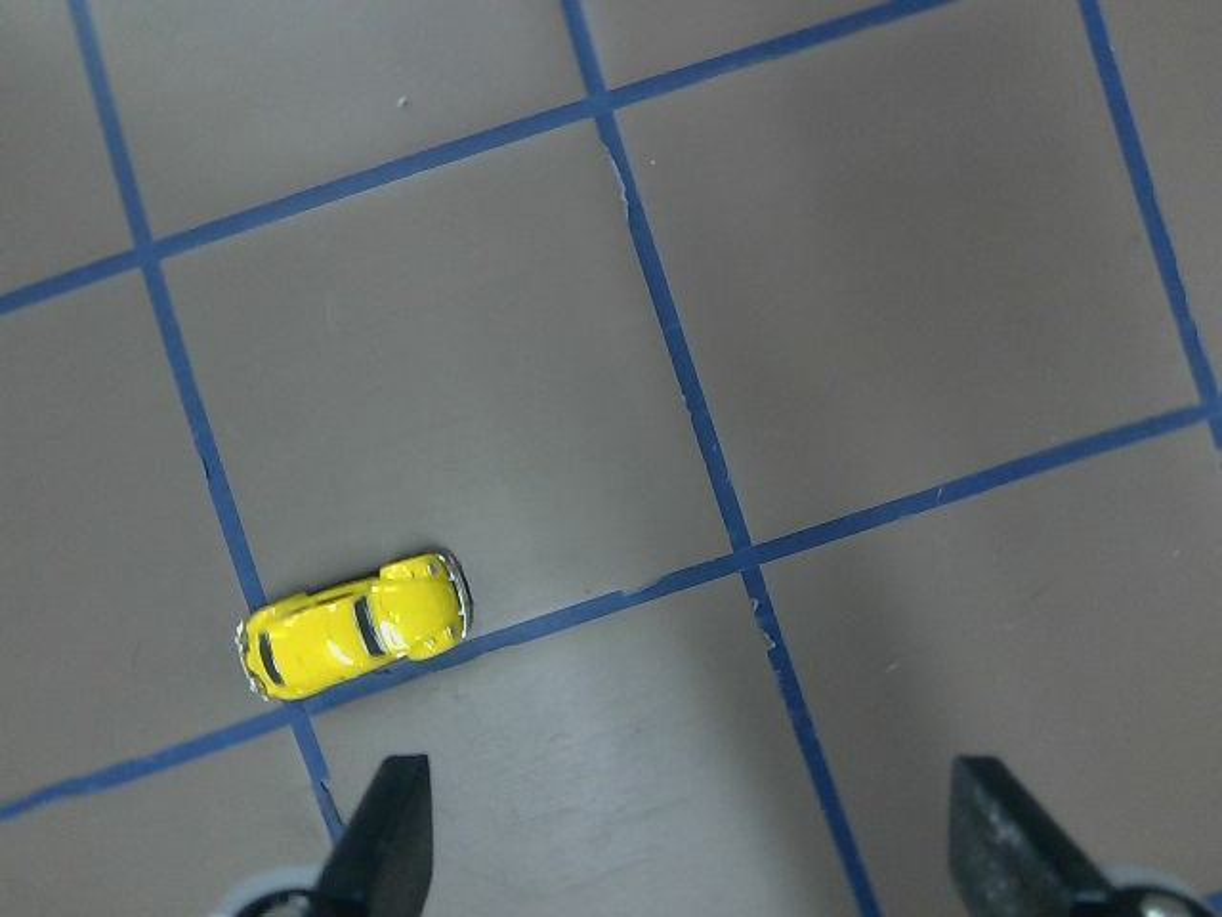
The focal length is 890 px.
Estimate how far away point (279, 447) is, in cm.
44.8
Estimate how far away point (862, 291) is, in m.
0.440
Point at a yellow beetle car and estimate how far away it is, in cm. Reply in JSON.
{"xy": [302, 644], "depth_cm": 41.2}
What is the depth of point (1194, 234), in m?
0.436
